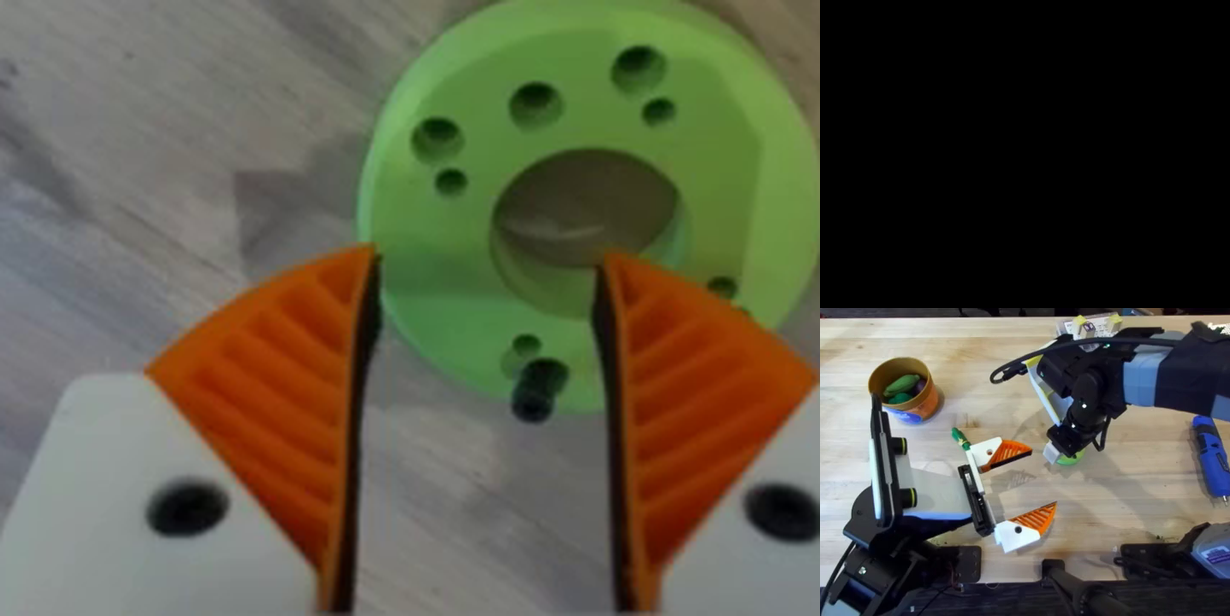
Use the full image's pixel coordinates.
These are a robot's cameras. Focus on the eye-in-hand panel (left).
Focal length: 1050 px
### How far does the surface at (666, 243) lie from the point of view of this shot?
207 millimetres.

### Distance of the small black screw at (536, 395) relative to the green holed disc at (593, 188)?
43 millimetres.

### How far away from the viewer does the green holed disc at (593, 188) sit?
210 millimetres.

### Looking at this photo, what's the depth of the small black screw at (536, 395)?
209 millimetres.

### Which one is closer to the lens, the surface at (570, 110) or the surface at (50, 119), in this image?
The surface at (570, 110).

### What's the distance from my viewpoint to the surface at (490, 197)?
196 millimetres.

### Checking: how far is the surface at (406, 186) from my camera right now?
197 millimetres.

